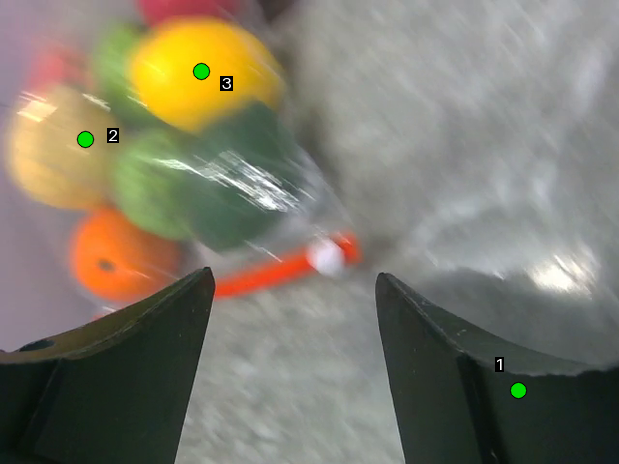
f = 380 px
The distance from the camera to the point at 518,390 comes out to 2 in.
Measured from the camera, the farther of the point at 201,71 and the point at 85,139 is the point at 85,139.
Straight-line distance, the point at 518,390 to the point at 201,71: 8 in.
